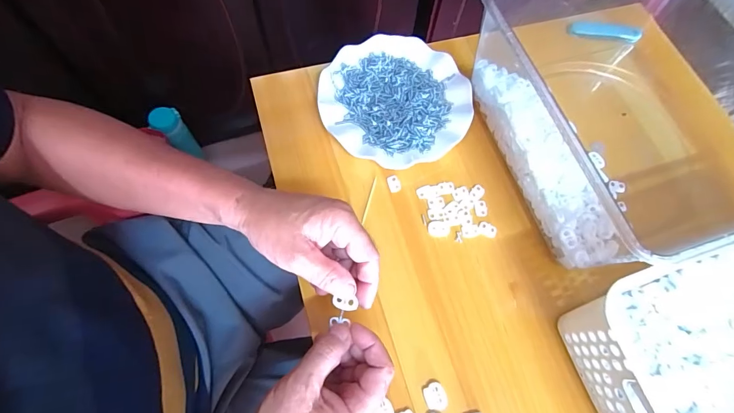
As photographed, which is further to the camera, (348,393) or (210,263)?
(210,263)

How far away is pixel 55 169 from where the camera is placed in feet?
1.08

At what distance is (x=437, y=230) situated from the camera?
1.384 ft

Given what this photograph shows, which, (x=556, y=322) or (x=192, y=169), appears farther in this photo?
(x=556, y=322)

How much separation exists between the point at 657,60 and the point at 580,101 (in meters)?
0.15

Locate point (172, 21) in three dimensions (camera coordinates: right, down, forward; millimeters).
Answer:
(-317, -302, 620)

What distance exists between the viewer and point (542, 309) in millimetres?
396

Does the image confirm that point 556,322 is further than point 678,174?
No

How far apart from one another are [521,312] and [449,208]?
131 millimetres

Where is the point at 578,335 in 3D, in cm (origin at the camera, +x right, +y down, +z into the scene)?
(19.0, 11.6, 34.2)

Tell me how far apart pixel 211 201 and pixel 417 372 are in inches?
9.72

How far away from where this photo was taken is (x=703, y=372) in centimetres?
33.3

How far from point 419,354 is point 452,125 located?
261 mm

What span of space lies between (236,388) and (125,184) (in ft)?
0.80

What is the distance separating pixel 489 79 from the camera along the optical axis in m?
0.43

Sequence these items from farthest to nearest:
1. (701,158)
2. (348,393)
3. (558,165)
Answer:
1. (701,158)
2. (558,165)
3. (348,393)

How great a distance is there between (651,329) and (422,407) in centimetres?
22.2

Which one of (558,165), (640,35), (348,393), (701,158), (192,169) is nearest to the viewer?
(348,393)

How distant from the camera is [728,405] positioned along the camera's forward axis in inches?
12.82

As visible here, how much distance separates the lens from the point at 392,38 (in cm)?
49.6

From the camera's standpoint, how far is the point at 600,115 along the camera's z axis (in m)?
0.50

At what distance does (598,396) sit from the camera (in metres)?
0.34

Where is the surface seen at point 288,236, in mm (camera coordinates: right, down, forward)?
(-61, 23, 295)
